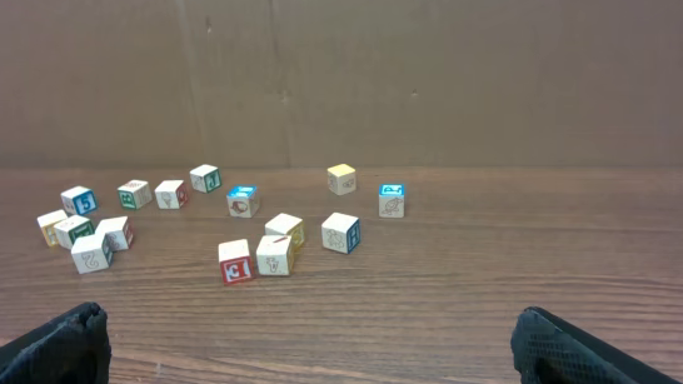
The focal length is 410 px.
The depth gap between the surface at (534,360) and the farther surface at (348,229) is 0.338 metres.
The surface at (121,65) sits 0.600 metres from the camera.
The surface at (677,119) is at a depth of 0.539 metres.
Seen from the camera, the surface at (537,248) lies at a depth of 0.428 metres.
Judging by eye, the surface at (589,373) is 0.074 metres from the camera.
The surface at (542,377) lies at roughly 0.089 metres from the camera.
